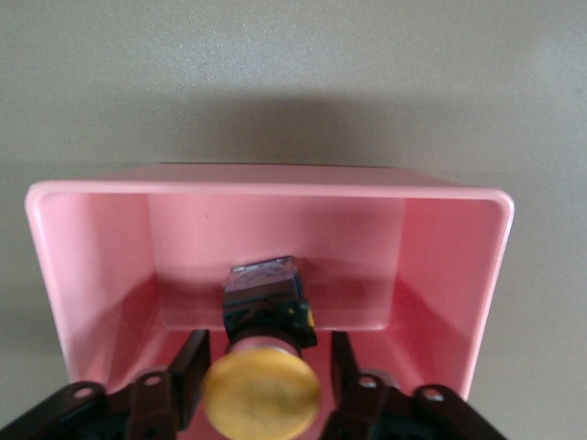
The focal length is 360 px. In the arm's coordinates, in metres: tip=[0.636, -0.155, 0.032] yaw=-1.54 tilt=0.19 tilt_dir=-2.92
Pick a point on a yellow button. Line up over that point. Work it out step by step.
Yellow button: at (261, 395)
Spot straight below the gripper: (273, 307)
Gap right in the picture ≈ -0.002 m
Gap up in the picture ≈ 0.017 m (measured parallel to the ground, though from here the point appears below the landing spot)
Picture right, in the arm's axes = (cos(yaw), sin(yaw)) = (cos(-1.54), sin(-1.54)) = (0.031, -1.000)
Picture up, in the arm's axes = (-sin(yaw), cos(yaw)) = (1.000, 0.031)
Move = gap right × picture right + gap up × picture up = -0.002 × (0.031, -1.000) + 0.017 × (1.000, 0.031) = (0.017, 0.003) m
Target = tip + move = (0.636, -0.155) + (0.017, 0.003) = (0.653, -0.152) m
Distance to move = √(0.017² + 0.003²) = 0.017 m
Lined up before the move (within 0.02 m)? 0.017 < 0.02, so yes
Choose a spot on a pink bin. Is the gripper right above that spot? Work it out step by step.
Pink bin: at (93, 266)
Spot straight below the gripper: (273, 307)
Gap right in the picture ≈ -0.063 m
Gap up in the picture ≈ 0.052 m
Picture right, in the arm's axes = (cos(yaw), sin(yaw)) = (cos(-1.54), sin(-1.54)) = (0.031, -1.000)
Picture up, in the arm's axes = (-sin(yaw), cos(yaw)) = (1.000, 0.031)
Move = gap right × picture right + gap up × picture up = -0.063 × (0.031, -1.000) + 0.052 × (1.000, 0.031) = (0.050, 0.065) m
Target = tip + move = (0.636, -0.155) + (0.050, 0.065) = (0.686, -0.090) m
Distance to move = √(0.050² + 0.065²) = 0.082 m
Lined up (within 0.02 m)? 0.082 ≥ 0.02, so no
